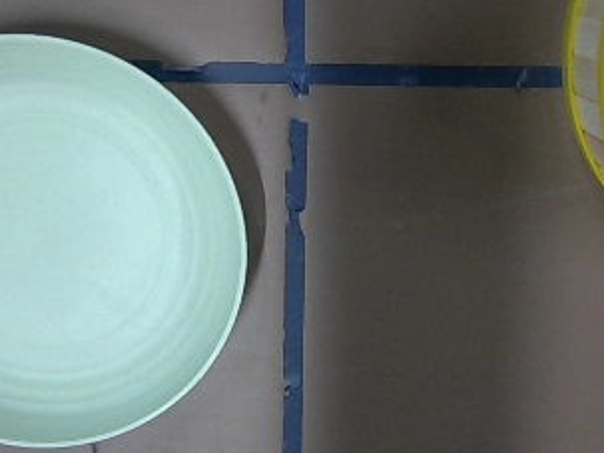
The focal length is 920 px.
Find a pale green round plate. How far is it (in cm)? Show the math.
Position in the image: (32, 240)
Edges: (31, 36), (31, 446)
Span in pixels = 446 - 36 = 410 px
Actual span ~ 20.2 cm
Depth = focal length * actual span / span in pixels = 920 * 20.2 / 410 = 45.3 cm
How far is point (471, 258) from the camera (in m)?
0.460
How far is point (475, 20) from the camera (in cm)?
43.5
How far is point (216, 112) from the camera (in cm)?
44.6
